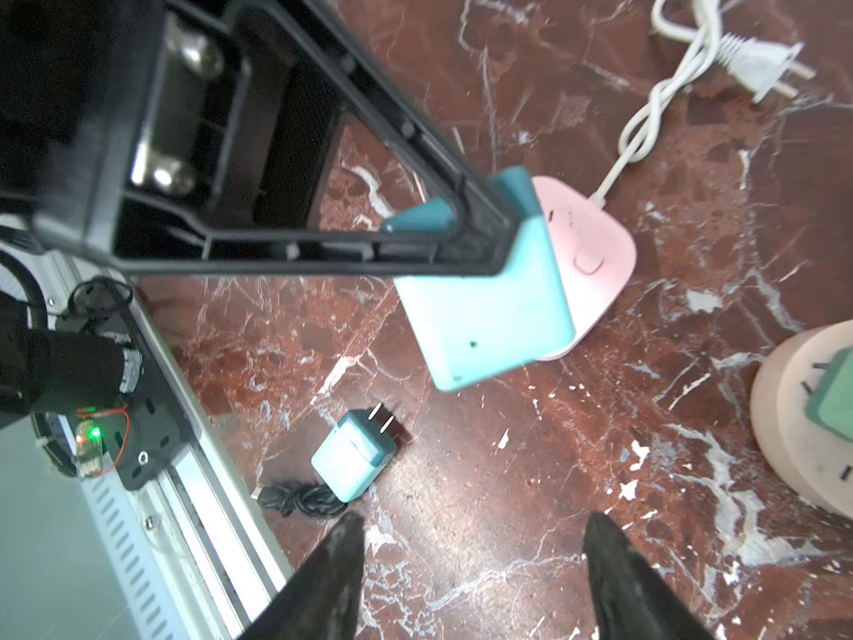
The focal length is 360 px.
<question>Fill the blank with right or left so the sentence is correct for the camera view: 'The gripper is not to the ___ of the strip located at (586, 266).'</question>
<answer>right</answer>
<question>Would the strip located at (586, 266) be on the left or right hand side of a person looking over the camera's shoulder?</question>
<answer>right</answer>
